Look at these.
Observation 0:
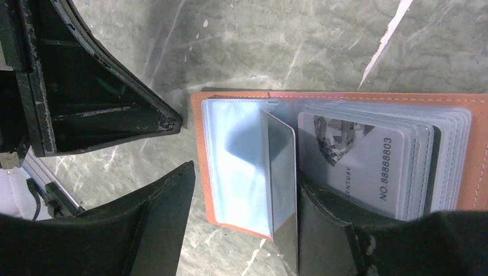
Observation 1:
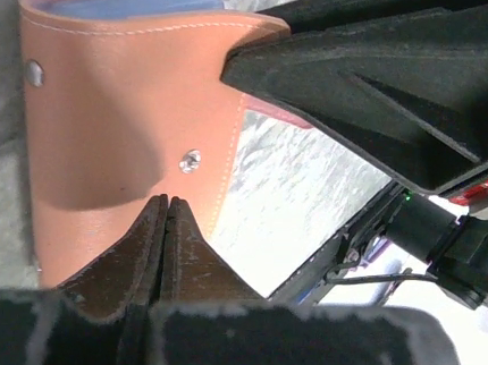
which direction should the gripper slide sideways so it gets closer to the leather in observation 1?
Left

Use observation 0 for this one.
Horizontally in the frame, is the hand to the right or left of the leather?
Left

